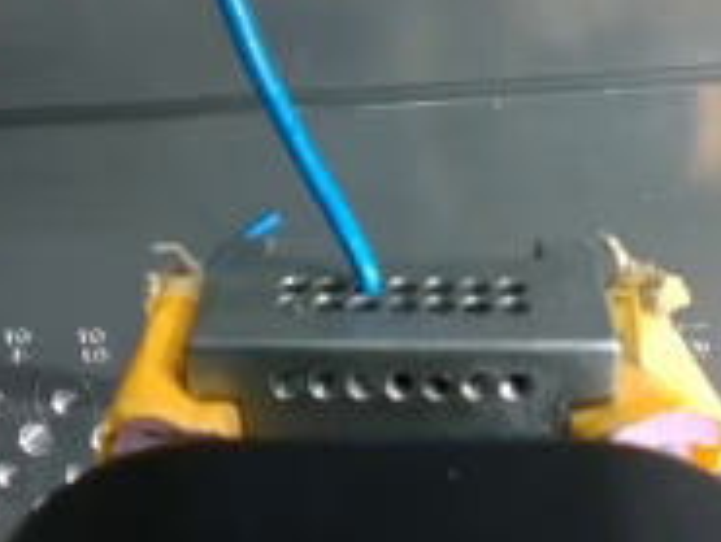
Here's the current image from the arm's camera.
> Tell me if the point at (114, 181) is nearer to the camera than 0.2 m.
no
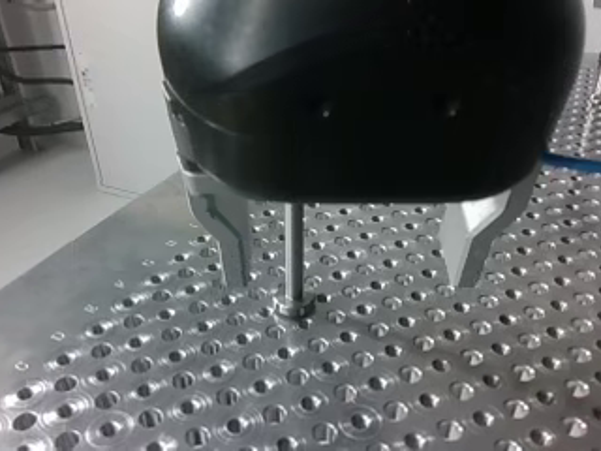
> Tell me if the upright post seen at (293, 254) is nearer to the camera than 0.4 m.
yes
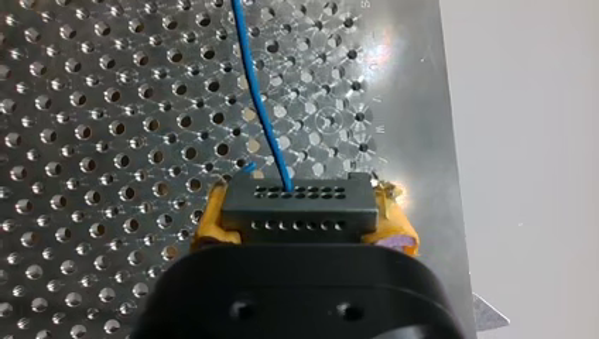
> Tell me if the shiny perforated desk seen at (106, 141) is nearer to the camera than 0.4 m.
yes
